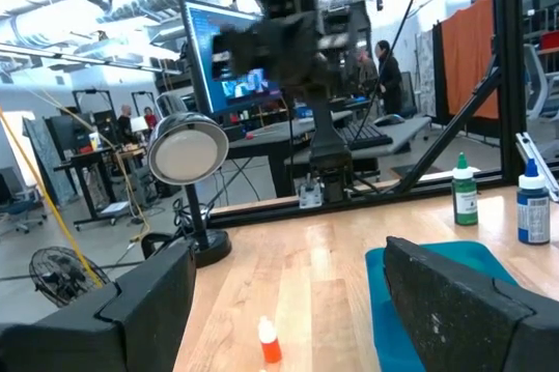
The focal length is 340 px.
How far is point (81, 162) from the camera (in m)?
3.629
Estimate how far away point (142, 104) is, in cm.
496.4
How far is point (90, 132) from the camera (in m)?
3.669
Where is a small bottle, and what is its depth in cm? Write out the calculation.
Location: (533, 197)
Endpoints: (533, 159), (533, 244)
Apparent span = 244 − 159 = 85 px
Actual span ≈ 11.8 cm
Depth = focal length × actual span / apparent span = 340 × 11.8 / 85 = 47.2 cm
